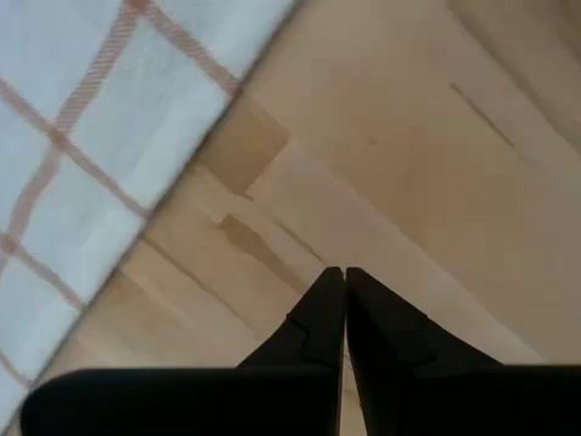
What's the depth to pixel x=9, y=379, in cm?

19.8 cm.

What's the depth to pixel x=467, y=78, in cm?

12.8 cm.

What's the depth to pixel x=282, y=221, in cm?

15.3 cm.

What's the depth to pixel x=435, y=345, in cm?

6.2 cm.

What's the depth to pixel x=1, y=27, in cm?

14.6 cm.

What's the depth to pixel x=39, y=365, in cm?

19.2 cm.

